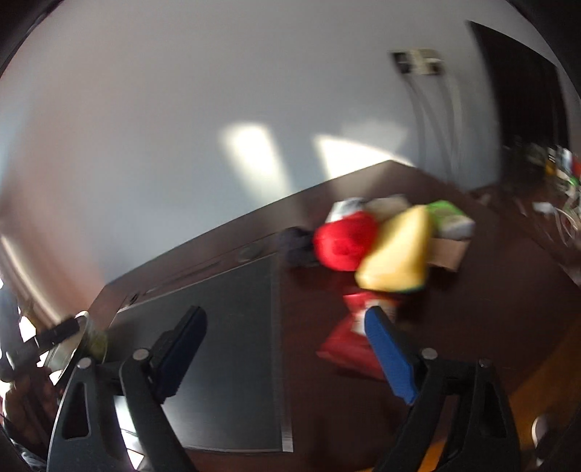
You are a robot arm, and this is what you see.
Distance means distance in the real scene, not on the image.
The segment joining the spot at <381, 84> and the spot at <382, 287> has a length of 558 mm.
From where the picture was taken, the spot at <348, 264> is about 229 mm away.
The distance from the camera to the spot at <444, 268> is 193 mm.
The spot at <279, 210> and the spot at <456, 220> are 393 mm apart.
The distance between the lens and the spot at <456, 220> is 204 mm.
